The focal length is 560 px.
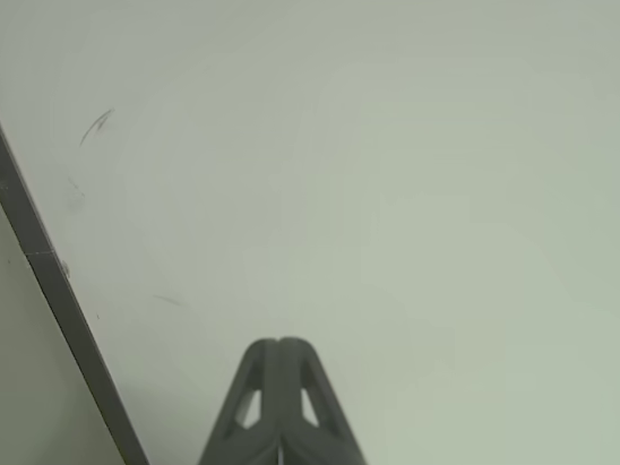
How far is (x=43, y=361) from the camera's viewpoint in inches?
29.49

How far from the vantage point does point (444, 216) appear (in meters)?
0.685

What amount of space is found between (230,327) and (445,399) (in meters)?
0.336

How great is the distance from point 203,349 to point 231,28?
0.448 metres

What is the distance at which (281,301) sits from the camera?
0.760 m

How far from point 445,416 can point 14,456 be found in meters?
0.603

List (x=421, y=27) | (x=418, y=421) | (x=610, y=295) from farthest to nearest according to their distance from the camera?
(x=418, y=421) > (x=610, y=295) > (x=421, y=27)

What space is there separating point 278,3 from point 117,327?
1.643ft

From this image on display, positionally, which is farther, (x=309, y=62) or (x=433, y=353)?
(x=433, y=353)

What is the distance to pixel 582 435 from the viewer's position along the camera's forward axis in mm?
825

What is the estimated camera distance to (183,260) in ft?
2.431

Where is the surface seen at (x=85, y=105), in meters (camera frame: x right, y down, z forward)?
(-0.263, -0.148, 0.651)

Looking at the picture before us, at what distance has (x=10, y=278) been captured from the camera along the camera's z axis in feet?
2.322

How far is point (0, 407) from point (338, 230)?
1.558 feet

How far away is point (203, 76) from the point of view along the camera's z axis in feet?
2.060

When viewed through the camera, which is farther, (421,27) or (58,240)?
(58,240)

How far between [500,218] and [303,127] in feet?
0.851

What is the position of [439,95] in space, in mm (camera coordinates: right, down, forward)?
(140, -147, 619)

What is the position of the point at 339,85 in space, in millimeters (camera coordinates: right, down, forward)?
(32, -160, 623)

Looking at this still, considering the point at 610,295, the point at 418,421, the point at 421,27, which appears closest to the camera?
the point at 421,27

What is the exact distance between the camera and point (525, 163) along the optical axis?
0.645 meters

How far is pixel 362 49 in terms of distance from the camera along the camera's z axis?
60.4 cm

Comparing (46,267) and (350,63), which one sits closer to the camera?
(350,63)
